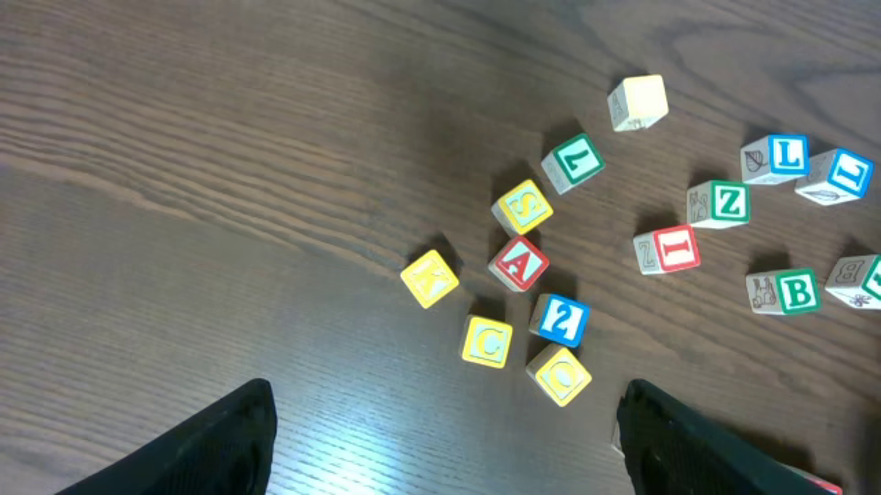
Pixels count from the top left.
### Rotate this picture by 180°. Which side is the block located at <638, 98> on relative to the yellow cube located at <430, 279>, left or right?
left

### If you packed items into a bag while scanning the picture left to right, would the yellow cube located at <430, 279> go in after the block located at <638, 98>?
no

